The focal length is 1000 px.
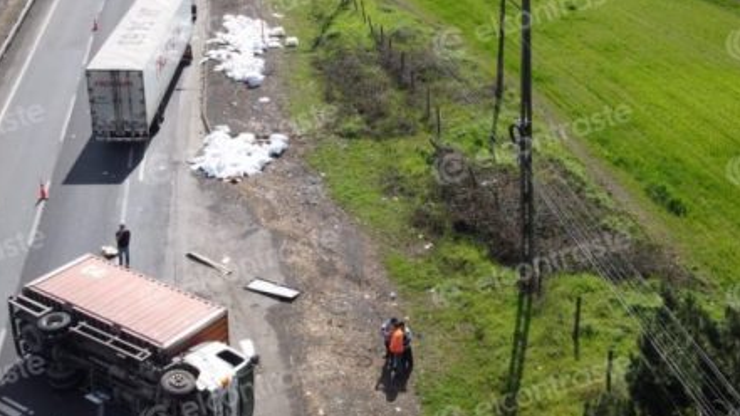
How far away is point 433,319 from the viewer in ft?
95.1

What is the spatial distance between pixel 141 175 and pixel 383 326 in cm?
1331

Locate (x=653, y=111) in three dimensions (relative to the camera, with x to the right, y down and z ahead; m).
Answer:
(12.16, -4.14, 42.96)

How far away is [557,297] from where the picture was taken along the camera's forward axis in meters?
29.4

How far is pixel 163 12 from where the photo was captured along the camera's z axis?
147ft

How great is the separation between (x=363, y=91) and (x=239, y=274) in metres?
15.2

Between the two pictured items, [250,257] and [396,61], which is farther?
[396,61]

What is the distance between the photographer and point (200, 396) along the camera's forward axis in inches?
904

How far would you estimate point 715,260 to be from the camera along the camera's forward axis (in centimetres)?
3226

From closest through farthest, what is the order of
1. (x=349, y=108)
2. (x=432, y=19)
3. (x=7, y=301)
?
(x=7, y=301) < (x=349, y=108) < (x=432, y=19)

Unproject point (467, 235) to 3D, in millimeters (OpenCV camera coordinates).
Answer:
(3171, 897, 32803)

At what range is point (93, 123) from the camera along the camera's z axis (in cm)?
3910

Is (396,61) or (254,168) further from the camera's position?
(396,61)

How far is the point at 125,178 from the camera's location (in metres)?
37.1

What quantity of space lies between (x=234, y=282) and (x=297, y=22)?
89.7 feet

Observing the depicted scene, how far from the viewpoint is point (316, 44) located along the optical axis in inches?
2014

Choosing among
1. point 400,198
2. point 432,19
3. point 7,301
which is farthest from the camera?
point 432,19

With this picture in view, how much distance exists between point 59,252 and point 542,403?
52.9ft

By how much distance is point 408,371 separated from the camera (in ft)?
87.3

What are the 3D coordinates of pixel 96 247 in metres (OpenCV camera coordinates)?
(-8.80, 1.26, 32.39)

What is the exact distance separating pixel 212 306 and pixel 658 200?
1778 centimetres

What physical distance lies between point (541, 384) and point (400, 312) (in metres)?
5.23

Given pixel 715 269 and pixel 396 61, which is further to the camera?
pixel 396 61
